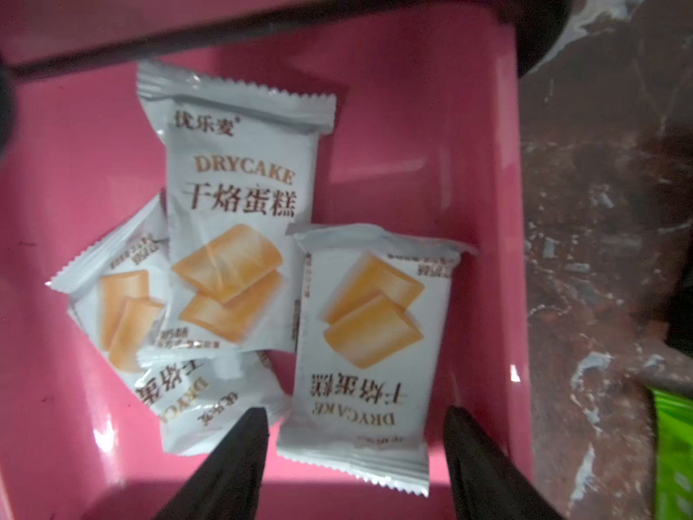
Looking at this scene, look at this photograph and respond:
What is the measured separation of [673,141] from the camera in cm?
9.5

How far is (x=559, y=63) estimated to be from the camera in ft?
0.32

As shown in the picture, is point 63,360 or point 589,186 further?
point 63,360

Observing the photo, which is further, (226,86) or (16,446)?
(16,446)

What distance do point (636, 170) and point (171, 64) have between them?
15.3 cm

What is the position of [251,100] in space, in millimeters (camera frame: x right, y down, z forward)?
(-28, -43, 85)

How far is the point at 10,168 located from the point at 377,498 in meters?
0.18

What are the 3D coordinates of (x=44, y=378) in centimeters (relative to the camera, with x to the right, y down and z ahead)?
(-11.8, 4.3, 11.8)

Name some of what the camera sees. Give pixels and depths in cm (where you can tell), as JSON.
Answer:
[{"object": "white packet", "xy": [368, 342], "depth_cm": 8.4}, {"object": "pink drawer", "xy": [463, 134]}]

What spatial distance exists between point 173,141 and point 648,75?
0.15m

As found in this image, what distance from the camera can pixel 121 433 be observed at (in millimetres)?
134

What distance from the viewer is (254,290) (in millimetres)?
88

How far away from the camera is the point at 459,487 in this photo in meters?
0.09

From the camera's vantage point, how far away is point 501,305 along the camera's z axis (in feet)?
0.23

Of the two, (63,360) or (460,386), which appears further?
(63,360)

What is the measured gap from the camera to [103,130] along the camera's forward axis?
11.4 centimetres

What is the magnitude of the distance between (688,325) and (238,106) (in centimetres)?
15.6

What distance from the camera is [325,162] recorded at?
0.346 ft
